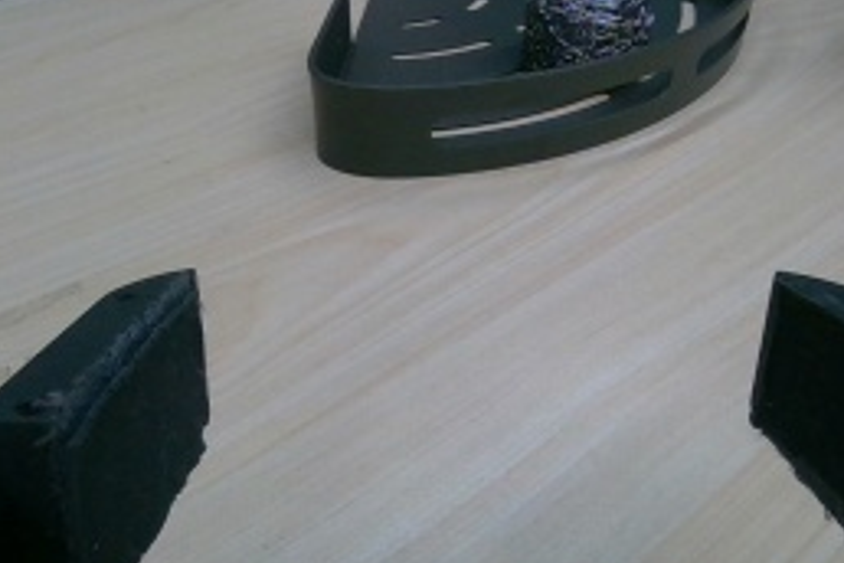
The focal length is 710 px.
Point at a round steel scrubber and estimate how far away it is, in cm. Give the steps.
Pixel: (590, 14)
Opposite edges: (525, 26), (648, 7)
Size in the image = √((648 - 525)² + (26 - 7)²) = 124 px
Physical size ≈ 5.8 cm
Depth = focal length × physical size / size in the image = 710 × 5.8 / 124 = 33.2 cm
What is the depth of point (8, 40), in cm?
40.5
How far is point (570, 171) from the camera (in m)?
0.295
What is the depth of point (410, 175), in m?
0.293
